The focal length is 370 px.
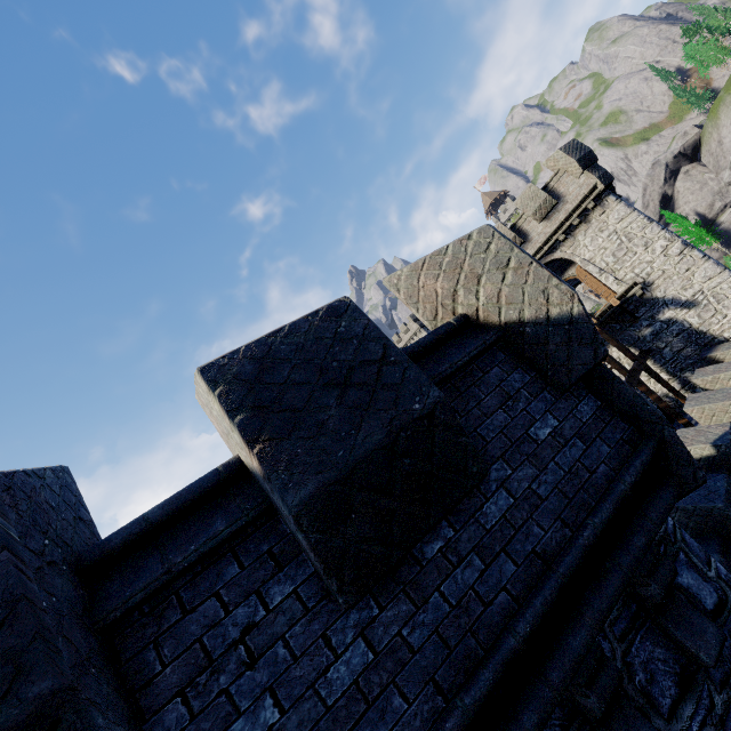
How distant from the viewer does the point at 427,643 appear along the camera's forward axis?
7.59 ft

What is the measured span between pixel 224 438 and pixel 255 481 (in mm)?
656

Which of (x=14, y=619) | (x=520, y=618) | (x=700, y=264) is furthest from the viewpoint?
(x=700, y=264)

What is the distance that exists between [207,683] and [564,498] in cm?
277

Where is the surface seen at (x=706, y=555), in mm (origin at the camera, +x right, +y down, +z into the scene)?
(3285, 1832, 3521)

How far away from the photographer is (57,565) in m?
2.05

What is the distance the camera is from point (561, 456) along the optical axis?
319 centimetres

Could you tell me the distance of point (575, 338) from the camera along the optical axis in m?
3.51

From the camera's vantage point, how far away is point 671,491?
10.7ft

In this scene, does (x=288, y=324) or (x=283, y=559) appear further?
(x=288, y=324)

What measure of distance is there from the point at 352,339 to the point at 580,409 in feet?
7.70

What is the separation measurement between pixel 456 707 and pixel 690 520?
965 centimetres

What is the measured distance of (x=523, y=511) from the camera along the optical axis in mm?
2875

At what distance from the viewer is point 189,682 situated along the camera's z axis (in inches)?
80.0

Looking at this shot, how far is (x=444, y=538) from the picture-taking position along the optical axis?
267cm

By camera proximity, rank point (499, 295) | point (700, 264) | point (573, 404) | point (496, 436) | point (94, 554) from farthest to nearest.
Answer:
point (700, 264)
point (499, 295)
point (573, 404)
point (496, 436)
point (94, 554)

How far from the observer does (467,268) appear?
156 inches

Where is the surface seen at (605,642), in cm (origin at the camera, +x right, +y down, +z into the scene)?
(191, 220, 290)

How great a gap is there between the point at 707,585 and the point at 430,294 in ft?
12.2

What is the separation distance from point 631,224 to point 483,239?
20.6 m

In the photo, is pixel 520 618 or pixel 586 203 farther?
pixel 586 203

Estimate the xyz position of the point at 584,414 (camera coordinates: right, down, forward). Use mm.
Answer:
(2082, 462, 3479)

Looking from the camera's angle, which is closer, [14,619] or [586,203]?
[14,619]
